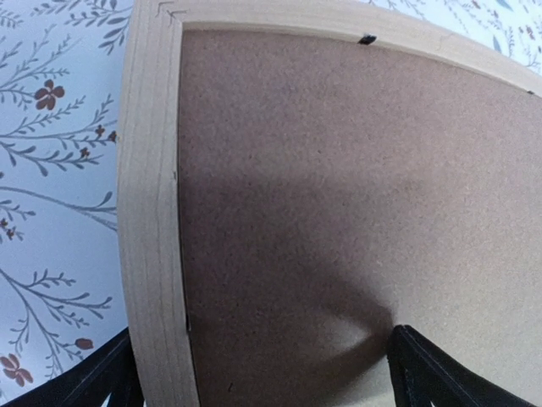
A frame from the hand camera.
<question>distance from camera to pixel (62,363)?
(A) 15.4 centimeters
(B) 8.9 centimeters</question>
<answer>B</answer>
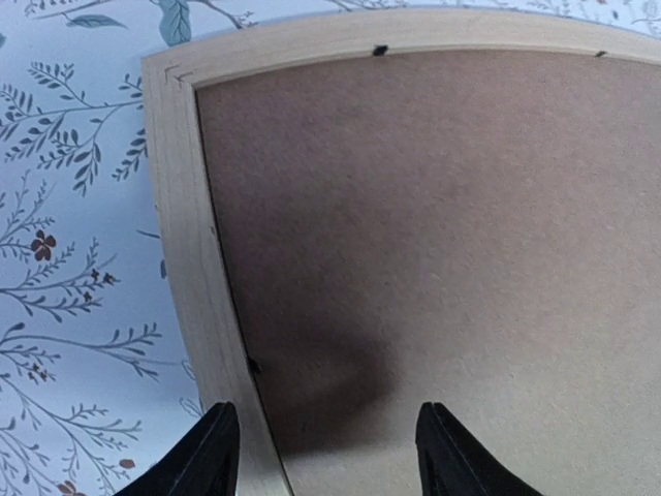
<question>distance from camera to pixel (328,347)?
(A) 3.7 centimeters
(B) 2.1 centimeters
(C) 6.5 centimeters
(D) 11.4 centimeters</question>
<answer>D</answer>
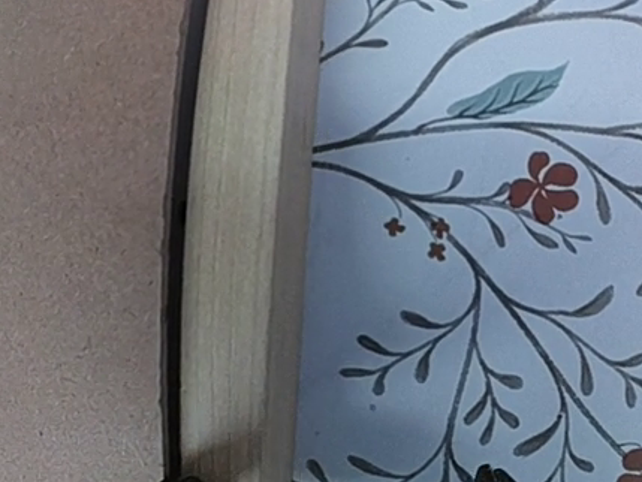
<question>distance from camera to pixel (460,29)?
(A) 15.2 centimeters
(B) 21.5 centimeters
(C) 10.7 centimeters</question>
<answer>C</answer>
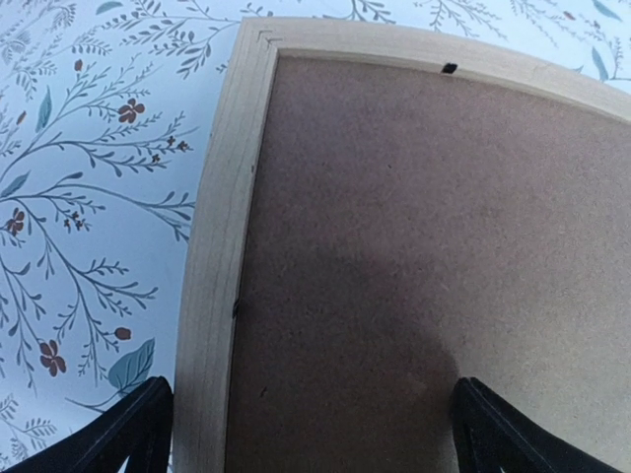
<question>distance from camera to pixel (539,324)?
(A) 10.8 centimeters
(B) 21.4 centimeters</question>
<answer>A</answer>
